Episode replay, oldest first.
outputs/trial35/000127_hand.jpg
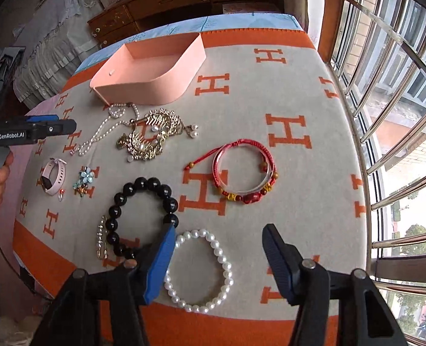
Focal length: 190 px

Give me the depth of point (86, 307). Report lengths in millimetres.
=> 45
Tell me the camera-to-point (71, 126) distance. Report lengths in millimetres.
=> 174
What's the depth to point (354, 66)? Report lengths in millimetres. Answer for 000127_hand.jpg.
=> 527
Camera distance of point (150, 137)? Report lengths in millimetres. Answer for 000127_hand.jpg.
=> 216
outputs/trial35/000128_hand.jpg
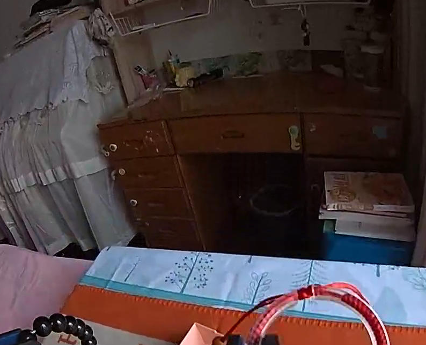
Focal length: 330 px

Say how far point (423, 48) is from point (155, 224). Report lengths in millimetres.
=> 1304
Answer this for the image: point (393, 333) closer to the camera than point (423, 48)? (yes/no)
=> Yes
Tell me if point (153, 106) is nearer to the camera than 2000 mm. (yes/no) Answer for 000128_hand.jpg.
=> Yes
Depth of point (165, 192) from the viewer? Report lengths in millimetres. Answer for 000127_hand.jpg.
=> 173
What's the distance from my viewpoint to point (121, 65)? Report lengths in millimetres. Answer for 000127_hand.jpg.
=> 287
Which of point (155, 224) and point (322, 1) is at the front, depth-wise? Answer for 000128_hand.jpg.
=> point (322, 1)
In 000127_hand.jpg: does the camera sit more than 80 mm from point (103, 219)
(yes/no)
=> Yes
